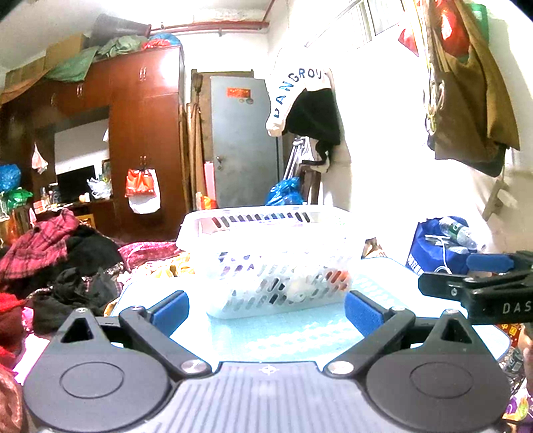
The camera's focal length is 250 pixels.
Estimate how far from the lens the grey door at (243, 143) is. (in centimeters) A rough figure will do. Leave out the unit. 267
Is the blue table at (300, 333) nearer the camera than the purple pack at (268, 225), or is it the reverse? blue table
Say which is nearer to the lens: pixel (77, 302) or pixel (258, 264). pixel (258, 264)
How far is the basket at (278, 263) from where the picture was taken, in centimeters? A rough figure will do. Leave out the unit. 33
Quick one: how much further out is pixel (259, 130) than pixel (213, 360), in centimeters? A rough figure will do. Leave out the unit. 242
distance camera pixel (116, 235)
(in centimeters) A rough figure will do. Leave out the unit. 230
